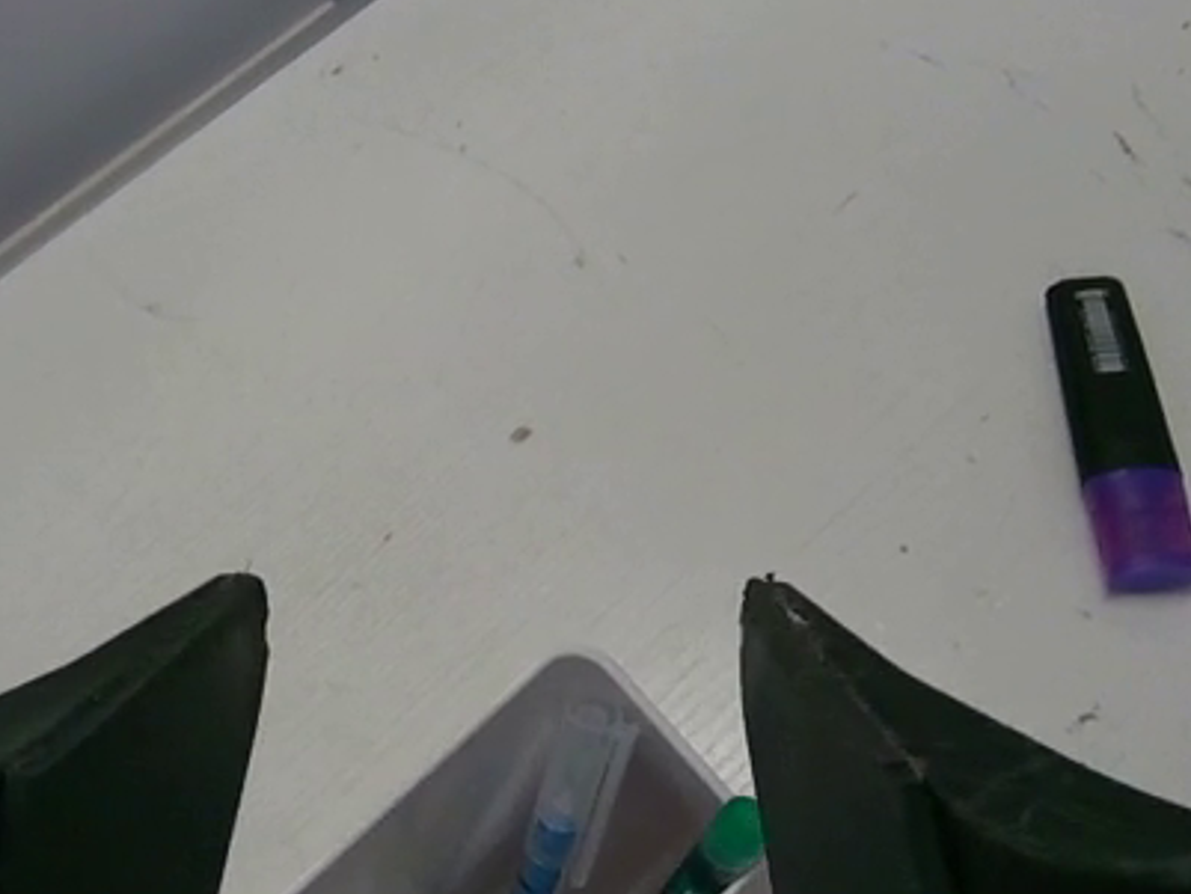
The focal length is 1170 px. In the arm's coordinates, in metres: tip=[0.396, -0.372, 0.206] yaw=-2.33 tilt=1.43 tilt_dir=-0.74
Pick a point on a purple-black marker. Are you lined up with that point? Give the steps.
Purple-black marker: pixel (1127, 464)
Going straight down, the gripper lands at: (585, 801)
Gap right in the image ≈ 0.148 m
Gap up in the image ≈ 0.113 m
Image right, in the arm's axes = (cos(yaw), sin(yaw)) = (cos(-2.33), sin(-2.33)) = (-0.688, -0.725)
Image up, in the arm's axes = (-sin(yaw), cos(yaw)) = (0.725, -0.688)
Move = gap right × image right + gap up × image up = 0.148 × (-0.688, -0.725) + 0.113 × (0.725, -0.688) = (-0.020, -0.185) m
New position = tip + move = (0.396, -0.372) + (-0.020, -0.185) = (0.376, -0.557) m
Length of the move = √((-0.020)² + (-0.185)²) = 0.186 m
Lined up (within 0.02 m)? 0.186 ≥ 0.02, so no
